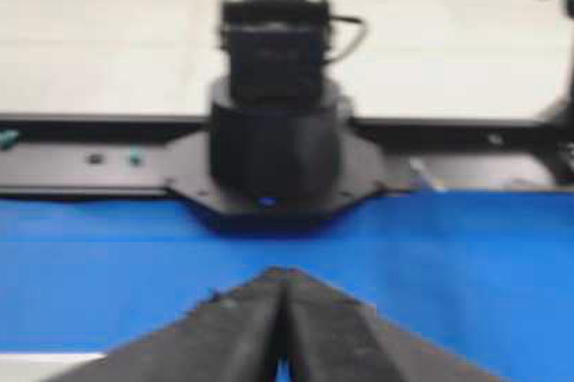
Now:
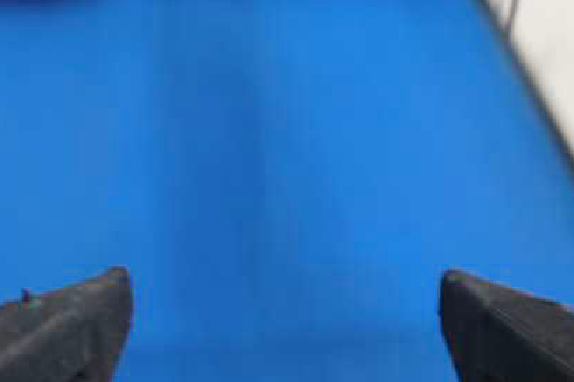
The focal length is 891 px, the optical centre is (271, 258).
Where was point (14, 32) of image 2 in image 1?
[280, 250]
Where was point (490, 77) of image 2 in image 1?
out of view
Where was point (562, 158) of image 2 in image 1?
out of view
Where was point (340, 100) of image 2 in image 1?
[522, 304]
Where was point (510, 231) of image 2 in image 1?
out of view
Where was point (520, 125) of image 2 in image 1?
out of view
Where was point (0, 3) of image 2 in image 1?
[269, 232]
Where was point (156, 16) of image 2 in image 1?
[380, 244]
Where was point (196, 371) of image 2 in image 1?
out of view
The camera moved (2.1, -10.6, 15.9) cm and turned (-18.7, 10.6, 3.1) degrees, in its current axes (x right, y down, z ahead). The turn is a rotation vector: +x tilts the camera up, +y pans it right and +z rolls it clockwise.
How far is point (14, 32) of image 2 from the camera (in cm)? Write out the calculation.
In image 1: (280, 250)
Lens distortion: small
Corrected for the turn = (280, 250) rotated by (18.7, -10.6, -3.1) degrees = (99, -52)
Parallax in x = 99 - 14 = 85 px
Pixels from centre = 99 - 271 = -172 px
Depth = (focal length * move right - pixels from centre * move ahead) / parallax = (891 * 2.1 - (-172) * 15.9) / 85 = (1871.1 - (-2734.8)) / 85 = 4605.9 / 85 = 54.2 cm
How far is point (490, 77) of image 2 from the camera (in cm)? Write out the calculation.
In image 1: out of view, so can't triangulate
Depth by eye ~ 56.9 cm
